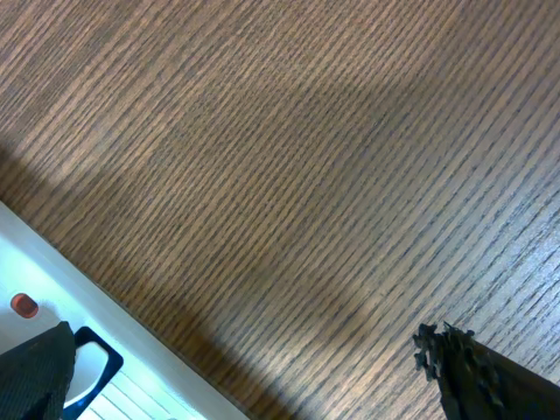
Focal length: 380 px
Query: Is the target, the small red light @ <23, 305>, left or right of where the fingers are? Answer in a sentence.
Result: The small red light @ <23, 305> lies to the gripper's left.
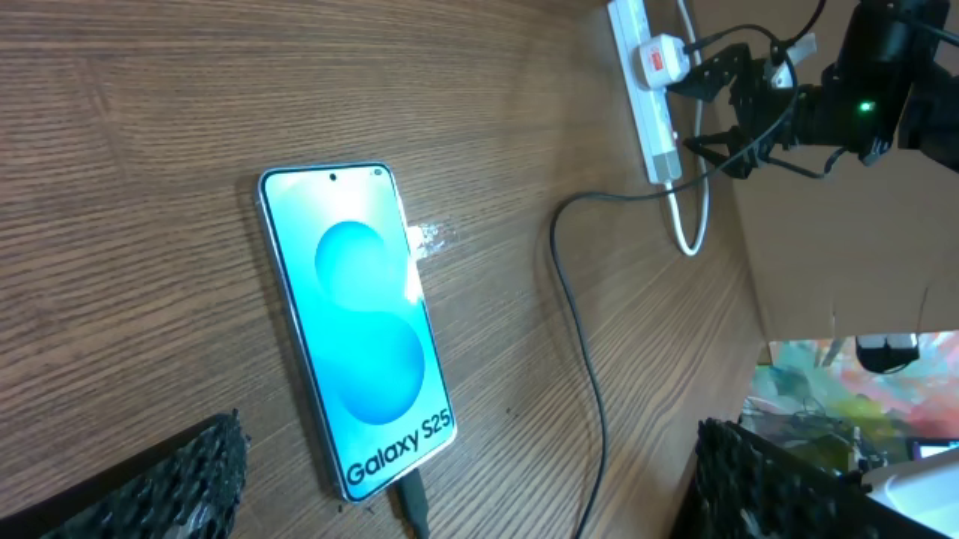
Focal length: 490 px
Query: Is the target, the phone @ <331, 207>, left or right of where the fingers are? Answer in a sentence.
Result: The phone @ <331, 207> lies to the gripper's left.
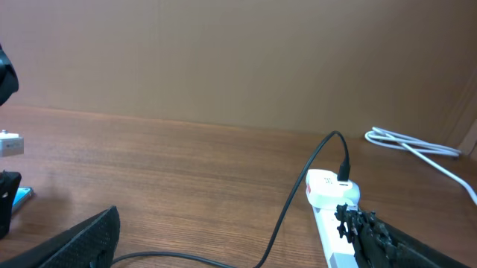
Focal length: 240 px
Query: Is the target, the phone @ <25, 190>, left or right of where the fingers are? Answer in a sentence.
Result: The phone @ <25, 190> lies to the gripper's left.
